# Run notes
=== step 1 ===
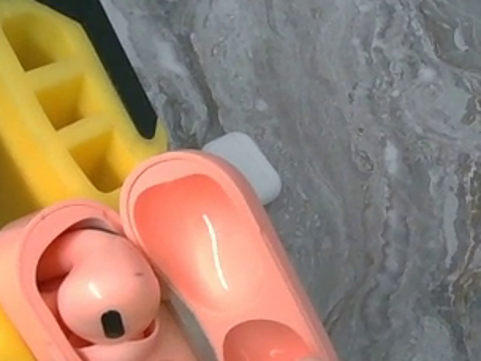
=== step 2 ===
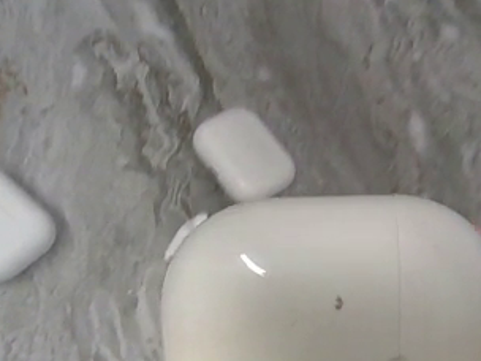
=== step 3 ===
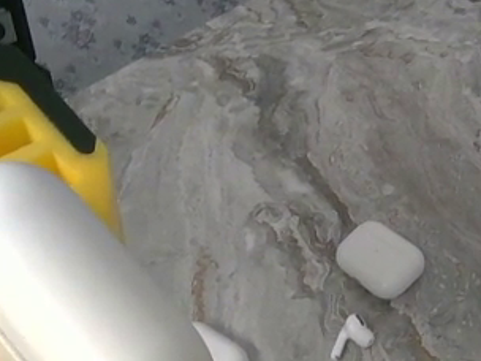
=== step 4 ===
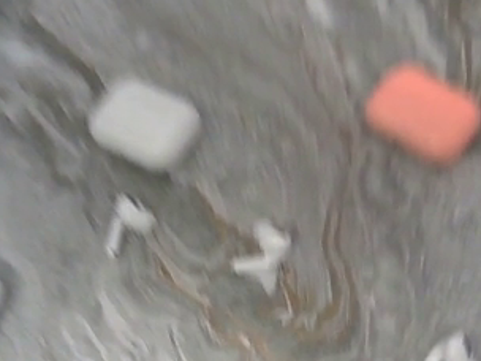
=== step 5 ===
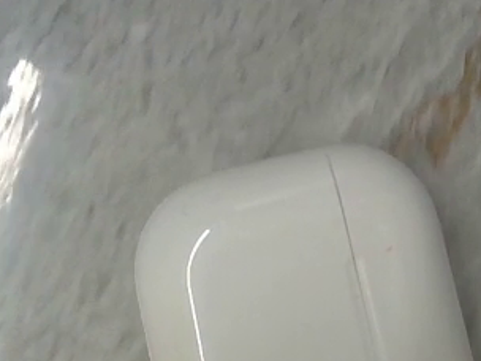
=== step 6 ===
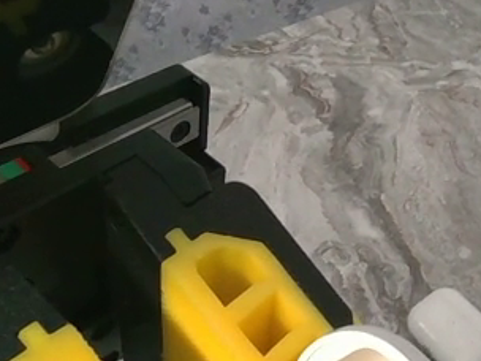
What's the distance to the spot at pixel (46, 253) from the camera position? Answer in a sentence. The spot at pixel (46, 253) lies at roughly 133 mm from the camera.
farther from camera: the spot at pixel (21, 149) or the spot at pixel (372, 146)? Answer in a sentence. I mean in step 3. Of the spot at pixel (21, 149) and the spot at pixel (372, 146), the one sitting further away is the spot at pixel (372, 146).
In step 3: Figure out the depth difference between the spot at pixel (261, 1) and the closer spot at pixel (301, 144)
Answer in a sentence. The camera's distance to the spot at pixel (261, 1) is greater than its distance to the spot at pixel (301, 144) by 189 mm.
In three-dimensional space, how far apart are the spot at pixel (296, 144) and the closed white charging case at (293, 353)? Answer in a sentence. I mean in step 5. The distance from the spot at pixel (296, 144) to the closed white charging case at (293, 353) is 39 mm.
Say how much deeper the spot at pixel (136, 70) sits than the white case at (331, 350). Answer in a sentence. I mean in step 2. The additional distance from the camera to the spot at pixel (136, 70), beyond the white case at (331, 350), is 325 mm.
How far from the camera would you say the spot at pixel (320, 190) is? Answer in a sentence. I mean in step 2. The distance between the lens and the spot at pixel (320, 190) is 381 mm.
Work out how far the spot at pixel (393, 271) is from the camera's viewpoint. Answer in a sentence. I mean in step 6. The depth of the spot at pixel (393, 271) is 449 mm.
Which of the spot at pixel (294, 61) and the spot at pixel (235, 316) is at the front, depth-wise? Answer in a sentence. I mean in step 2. Of the spot at pixel (294, 61) and the spot at pixel (235, 316), the shallower in depth is the spot at pixel (235, 316).
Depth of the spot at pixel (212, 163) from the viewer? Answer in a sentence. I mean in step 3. The estimated depth of the spot at pixel (212, 163) from the camera is 565 mm.
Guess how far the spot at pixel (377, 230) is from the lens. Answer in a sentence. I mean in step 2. The spot at pixel (377, 230) appears at a camera distance of 76 mm.
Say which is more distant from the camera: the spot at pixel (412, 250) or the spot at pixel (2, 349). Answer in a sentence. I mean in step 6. Of the spot at pixel (412, 250) and the spot at pixel (2, 349), the more distant from the viewpoint is the spot at pixel (412, 250).
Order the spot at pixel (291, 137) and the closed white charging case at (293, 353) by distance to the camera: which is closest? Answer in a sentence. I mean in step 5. In the depth comparison of the spot at pixel (291, 137) and the closed white charging case at (293, 353), the closer one is the closed white charging case at (293, 353).
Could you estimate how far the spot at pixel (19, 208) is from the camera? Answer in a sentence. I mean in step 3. The z-distance from the camera to the spot at pixel (19, 208) is 103 mm.
